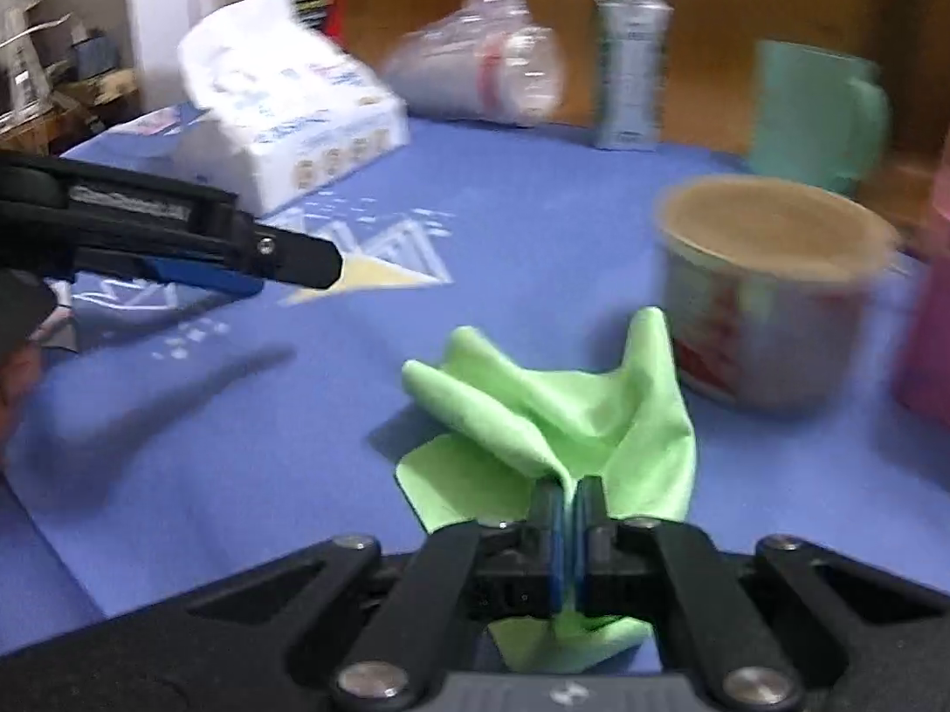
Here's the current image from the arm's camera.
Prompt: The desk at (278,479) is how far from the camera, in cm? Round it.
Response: 18 cm.

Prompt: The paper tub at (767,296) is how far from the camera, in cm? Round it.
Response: 19 cm.

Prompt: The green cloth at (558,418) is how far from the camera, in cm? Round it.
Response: 16 cm.

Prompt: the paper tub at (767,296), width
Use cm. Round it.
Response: 7 cm.

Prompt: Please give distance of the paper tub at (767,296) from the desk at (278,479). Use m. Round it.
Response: 0.16 m.

